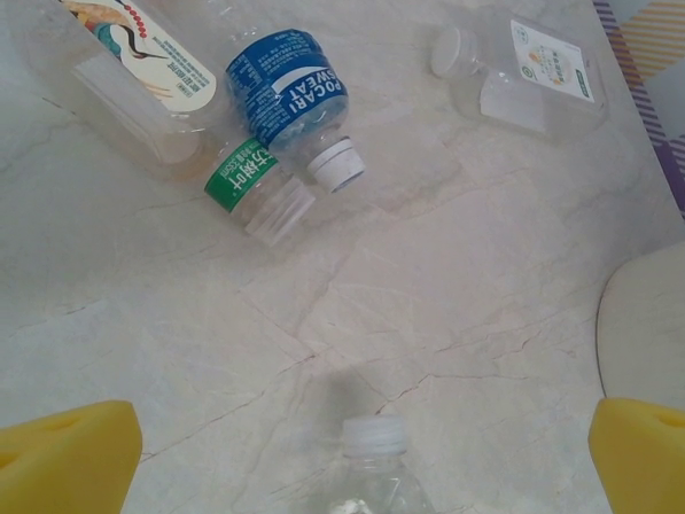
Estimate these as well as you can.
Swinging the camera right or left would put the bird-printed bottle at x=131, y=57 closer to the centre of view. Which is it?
left
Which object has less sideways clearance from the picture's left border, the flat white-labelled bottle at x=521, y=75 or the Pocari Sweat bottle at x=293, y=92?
the Pocari Sweat bottle
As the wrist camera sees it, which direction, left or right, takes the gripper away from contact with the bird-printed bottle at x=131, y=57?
right
